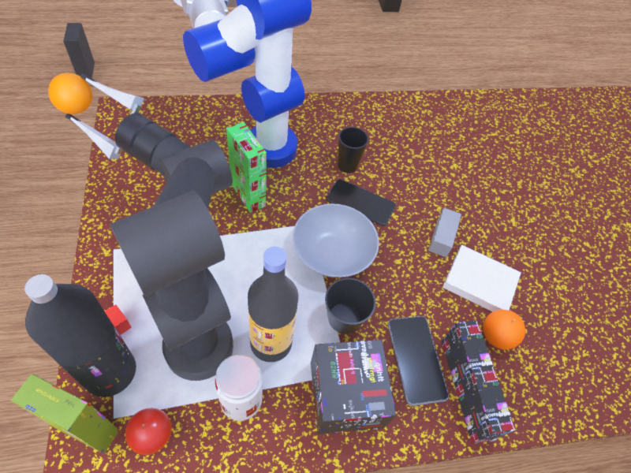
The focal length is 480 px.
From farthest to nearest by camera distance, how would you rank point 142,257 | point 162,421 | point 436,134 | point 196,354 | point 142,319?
point 436,134 → point 142,319 → point 196,354 → point 162,421 → point 142,257

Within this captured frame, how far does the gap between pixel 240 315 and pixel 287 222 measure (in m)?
0.23

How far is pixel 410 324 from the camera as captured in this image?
0.91 meters

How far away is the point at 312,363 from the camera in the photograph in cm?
82.5

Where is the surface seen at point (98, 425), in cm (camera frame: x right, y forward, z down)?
(-30.9, 68.9, 26.9)

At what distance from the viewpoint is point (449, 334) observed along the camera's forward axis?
0.87 meters

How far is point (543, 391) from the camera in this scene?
0.87 m

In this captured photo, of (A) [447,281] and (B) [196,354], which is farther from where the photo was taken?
(A) [447,281]

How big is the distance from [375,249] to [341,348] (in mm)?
241

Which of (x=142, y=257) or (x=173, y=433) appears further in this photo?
(x=173, y=433)

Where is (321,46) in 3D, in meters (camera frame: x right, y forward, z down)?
(0.032, 2.621, -1.026)

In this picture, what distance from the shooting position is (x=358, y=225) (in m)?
1.00

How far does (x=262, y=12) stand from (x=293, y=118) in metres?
0.42

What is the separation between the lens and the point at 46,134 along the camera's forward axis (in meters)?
2.10

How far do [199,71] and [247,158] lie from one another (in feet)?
0.59

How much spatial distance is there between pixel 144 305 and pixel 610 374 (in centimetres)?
87.3

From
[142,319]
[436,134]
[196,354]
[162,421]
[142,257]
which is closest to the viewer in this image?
[142,257]

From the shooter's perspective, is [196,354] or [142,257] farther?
[196,354]

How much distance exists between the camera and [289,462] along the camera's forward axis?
770 mm

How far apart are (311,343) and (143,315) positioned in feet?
1.02

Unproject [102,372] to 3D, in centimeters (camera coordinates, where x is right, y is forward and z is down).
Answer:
(-31.5, 71.4, 20.1)

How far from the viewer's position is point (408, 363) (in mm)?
870

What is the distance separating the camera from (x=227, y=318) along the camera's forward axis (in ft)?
2.34
